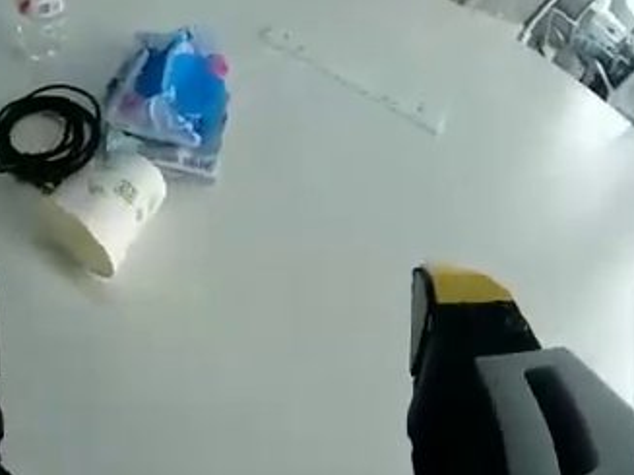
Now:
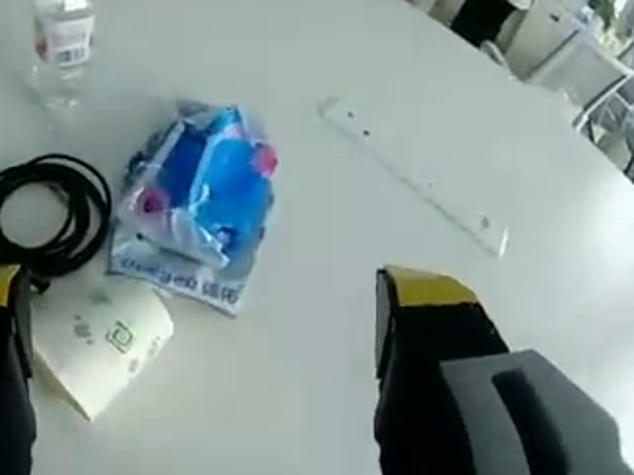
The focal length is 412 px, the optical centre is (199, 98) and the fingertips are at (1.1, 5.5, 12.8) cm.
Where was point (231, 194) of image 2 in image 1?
[194, 92]
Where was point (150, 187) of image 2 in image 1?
[128, 94]
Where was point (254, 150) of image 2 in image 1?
[208, 59]
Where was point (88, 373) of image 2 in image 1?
[107, 218]
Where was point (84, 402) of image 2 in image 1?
[108, 248]
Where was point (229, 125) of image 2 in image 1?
[184, 42]
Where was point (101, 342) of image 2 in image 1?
[112, 195]
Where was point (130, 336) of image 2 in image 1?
[134, 190]
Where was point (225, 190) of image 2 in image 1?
[188, 90]
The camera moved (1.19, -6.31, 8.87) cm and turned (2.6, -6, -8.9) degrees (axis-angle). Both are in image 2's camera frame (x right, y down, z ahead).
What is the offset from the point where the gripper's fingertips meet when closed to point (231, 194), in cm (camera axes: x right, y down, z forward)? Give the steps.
Match in image 1: (194, 92)
Lens distortion: small
Without the rotation = (194, 92) rotated by (-2.6, 6, 8.9) degrees = (237, 113)
Parallax in y = 113 - 194 = -81 px
Pixels from centre = 113 - 98 = 15 px
Depth = (focal length × move down - pixels from centre × move ahead) / parallax = (412 × (-6.31) - 15 × 8.87) / (-81) = (-2599.72 - 133.05) / (-81) = -2732.77 / (-81) = 33.7 cm
Right of the camera ≈ 2.7 cm
Down from the camera ≈ 8.1 cm
Offset = (right, down, depth) - fingertips = (2.7, 8.1, 33.7) - (1.1, 5.5, 12.8) = (1.6, 2.6, 20.9) cm
Between the fingers? no
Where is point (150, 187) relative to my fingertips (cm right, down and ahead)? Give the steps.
Match in image 1: (128, 94)
Lens distortion: small
Without the rotation = (128, 94) rotated by (-2.6, 6, 8.9) degrees = (172, 105)
Parallax in y = 105 - 187 = -82 px
Pixels from centre = 105 - 98 = 7 px
Depth = (focal length × move down - pixels from centre × move ahead) / parallax = (412 × (-6.31) - 7 × 8.87) / (-82) = (-2599.72 - 62.09) / (-82) = -2661.81 / (-82) = 32.5 cm
Right of the camera = (x - centre x) × depth / focal length = (150 - 199) × 32.5 / 412 = -3.9 cm
Down from the camera = (y - centre y) × depth / focal length = (187 - 98) × 32.5 / 412 = 7.0 cm
Offset = (right, down, depth) - fingertips = (-3.9, 7.0, 32.5) - (1.1, 5.5, 12.8) = (-5.0, 1.5, 19.7) cm
Between the fingers? no
